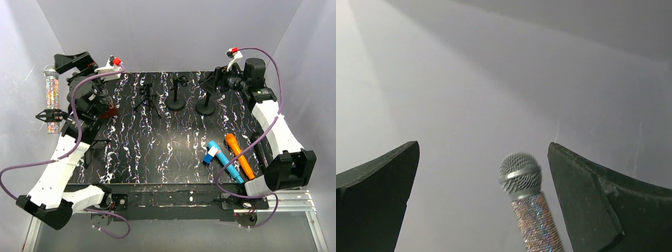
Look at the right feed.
[request] Measure how far the microphone seen at <528, 207> is from the gripper's fingertips. Give it in millimetres. No need to be exact.
[reply] ~120 millimeters.
